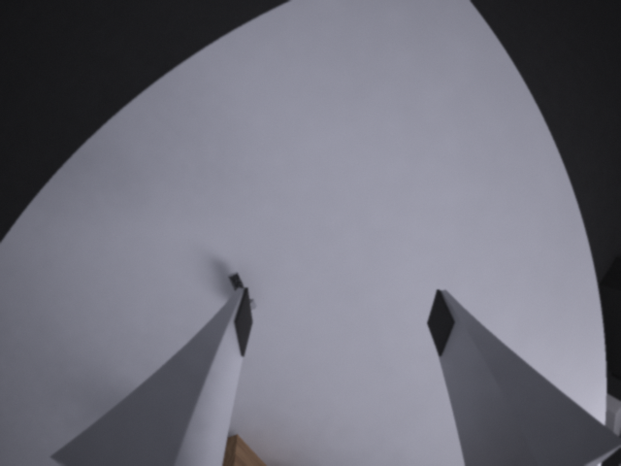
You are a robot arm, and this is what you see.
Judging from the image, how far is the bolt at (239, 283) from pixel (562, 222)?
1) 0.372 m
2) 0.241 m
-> 2
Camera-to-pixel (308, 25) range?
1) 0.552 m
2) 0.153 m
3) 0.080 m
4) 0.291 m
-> 2
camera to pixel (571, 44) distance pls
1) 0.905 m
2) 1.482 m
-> 1
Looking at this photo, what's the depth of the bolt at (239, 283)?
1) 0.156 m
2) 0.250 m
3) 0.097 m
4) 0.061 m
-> 1
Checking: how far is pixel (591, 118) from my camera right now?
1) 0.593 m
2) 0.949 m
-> 2
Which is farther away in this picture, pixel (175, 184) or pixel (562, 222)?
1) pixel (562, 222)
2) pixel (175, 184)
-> 1
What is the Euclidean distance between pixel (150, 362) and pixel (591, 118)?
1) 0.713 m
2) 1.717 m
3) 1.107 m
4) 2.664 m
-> 2
